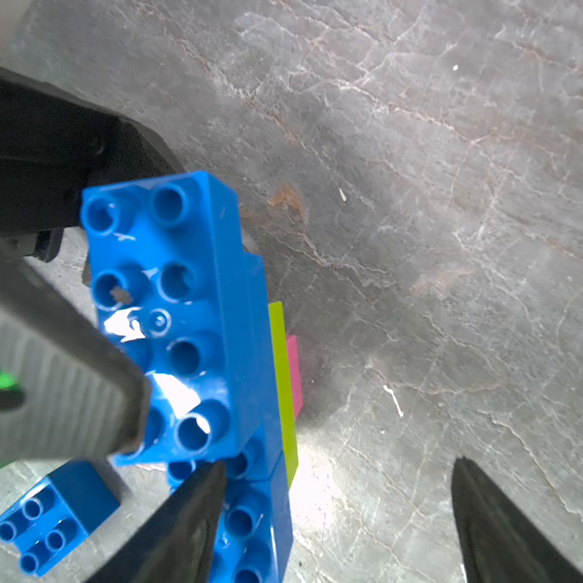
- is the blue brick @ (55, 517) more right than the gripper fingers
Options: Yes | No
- No
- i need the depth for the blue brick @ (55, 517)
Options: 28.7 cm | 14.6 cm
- 14.6 cm
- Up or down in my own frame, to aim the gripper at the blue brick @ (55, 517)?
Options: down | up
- down
